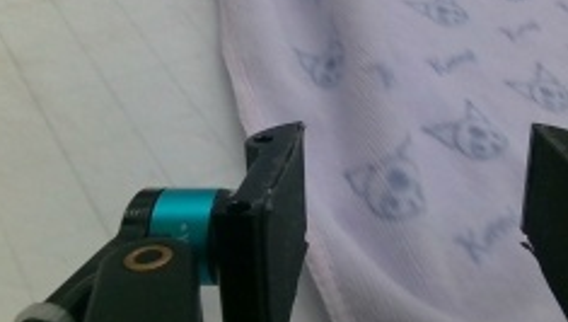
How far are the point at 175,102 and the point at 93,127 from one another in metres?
0.03

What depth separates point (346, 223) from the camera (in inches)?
6.06

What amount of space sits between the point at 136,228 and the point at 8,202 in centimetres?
8.2

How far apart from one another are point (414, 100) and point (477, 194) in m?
0.05

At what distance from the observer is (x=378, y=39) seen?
21.5 cm

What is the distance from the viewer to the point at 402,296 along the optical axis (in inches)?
5.33

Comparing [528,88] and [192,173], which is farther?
[528,88]

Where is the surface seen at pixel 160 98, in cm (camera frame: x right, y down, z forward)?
(-3.9, -2.1, 17.7)

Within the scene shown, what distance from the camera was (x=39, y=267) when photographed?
0.446 feet

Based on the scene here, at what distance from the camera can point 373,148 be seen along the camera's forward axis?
0.17 m

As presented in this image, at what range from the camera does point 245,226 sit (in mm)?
74

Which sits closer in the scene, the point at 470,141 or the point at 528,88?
the point at 470,141

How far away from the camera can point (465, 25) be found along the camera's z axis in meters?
0.23

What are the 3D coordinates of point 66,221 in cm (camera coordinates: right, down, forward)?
(-5.4, 1.5, 14.5)

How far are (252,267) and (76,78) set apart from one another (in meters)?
0.13

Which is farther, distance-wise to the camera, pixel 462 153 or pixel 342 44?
pixel 342 44

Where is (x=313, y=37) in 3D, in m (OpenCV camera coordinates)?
(0.012, -0.049, 0.210)

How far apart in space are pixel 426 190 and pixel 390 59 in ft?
0.23

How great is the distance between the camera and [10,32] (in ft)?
0.61

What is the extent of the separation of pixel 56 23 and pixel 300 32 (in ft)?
0.28

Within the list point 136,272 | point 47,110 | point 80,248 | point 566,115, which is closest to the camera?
point 136,272

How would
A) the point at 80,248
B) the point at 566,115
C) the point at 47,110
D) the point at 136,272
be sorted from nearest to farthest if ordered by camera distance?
the point at 136,272 < the point at 80,248 < the point at 47,110 < the point at 566,115

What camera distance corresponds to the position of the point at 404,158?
0.17m
